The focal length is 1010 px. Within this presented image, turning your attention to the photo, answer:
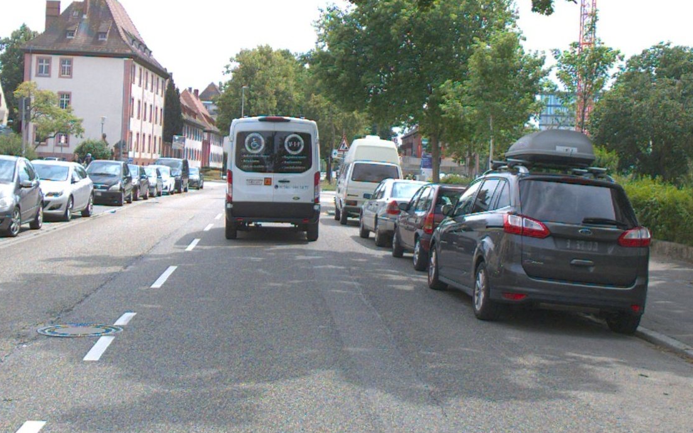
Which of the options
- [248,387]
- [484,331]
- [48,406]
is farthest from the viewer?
[484,331]

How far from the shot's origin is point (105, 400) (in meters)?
6.62

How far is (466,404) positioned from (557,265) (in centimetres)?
418

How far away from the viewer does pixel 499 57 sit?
3269 cm

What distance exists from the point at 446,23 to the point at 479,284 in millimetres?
31901

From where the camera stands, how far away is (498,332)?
1045 cm

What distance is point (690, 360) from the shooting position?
9909mm

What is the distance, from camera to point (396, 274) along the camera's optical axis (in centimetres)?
1556

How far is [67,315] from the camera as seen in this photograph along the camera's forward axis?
10.0 metres

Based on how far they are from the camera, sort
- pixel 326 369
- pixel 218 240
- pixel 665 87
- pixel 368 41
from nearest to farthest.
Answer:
1. pixel 326 369
2. pixel 218 240
3. pixel 368 41
4. pixel 665 87

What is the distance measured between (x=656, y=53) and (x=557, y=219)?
58.8 metres

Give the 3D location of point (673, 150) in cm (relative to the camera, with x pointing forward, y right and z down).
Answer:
(5612, 1772, -342)

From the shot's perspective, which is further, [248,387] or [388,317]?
[388,317]

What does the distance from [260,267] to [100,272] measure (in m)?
2.55

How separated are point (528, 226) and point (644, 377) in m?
2.56

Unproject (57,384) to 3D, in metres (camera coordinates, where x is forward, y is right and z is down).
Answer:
(6.97, -2.00, 1.11)

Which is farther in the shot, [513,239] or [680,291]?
[680,291]

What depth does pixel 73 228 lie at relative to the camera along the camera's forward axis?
948 inches

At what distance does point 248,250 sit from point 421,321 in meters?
8.42

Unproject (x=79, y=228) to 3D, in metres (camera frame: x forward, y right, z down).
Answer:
(23.61, -6.30, 0.27)

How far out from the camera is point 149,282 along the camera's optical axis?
13299mm

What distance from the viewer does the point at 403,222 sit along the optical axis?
1881 centimetres

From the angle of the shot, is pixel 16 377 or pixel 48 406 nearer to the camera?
pixel 48 406
